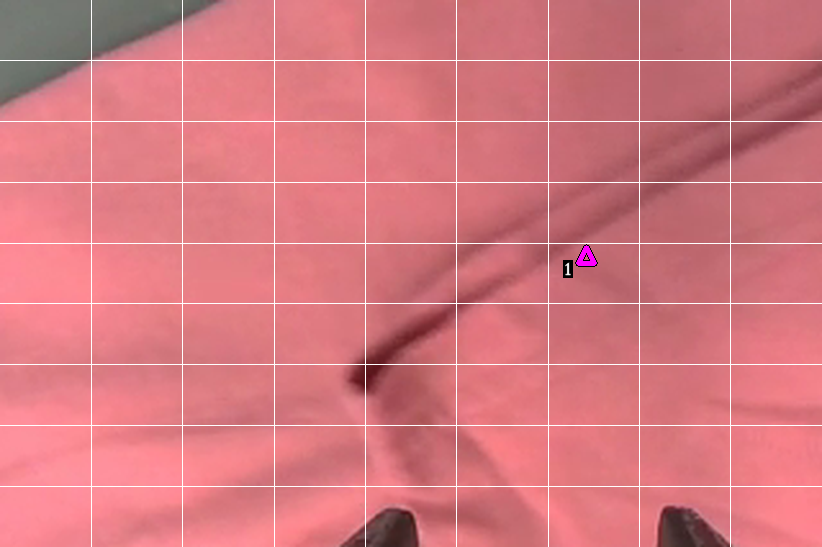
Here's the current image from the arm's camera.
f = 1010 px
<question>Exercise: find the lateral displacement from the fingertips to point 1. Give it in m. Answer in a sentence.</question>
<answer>Laterally, point 1 lies away from the gripper tips by 0.009 metres right.</answer>
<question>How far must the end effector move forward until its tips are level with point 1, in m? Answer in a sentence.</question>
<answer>The approach-axis offset between the TCP and point 1 is 0.066 metres.</answer>
